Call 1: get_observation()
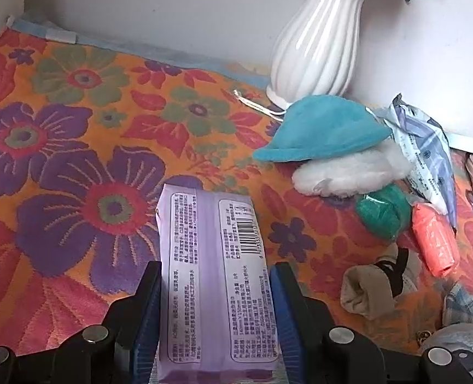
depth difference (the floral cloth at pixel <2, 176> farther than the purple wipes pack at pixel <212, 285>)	4.5 centimetres.
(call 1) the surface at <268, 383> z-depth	13.0 centimetres.
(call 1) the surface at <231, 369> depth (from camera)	9.7 centimetres.
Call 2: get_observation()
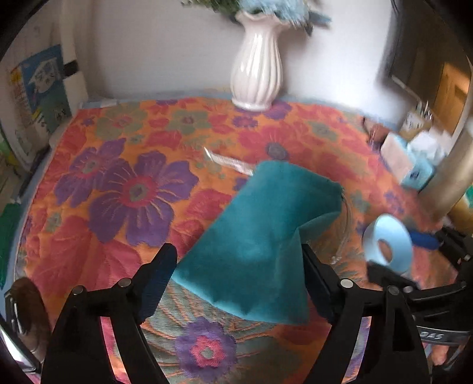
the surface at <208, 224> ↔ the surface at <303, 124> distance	22.5 centimetres.
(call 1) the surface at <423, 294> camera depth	19.7 centimetres.
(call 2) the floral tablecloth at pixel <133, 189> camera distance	14.9 centimetres.
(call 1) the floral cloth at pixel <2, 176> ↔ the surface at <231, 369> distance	16.7 centimetres.
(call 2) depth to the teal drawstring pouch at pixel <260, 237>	12.9 centimetres.
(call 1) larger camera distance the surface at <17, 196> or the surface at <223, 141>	The surface at <223, 141>.
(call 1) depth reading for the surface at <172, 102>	28.0 centimetres.
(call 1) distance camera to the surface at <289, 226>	21.0 centimetres.
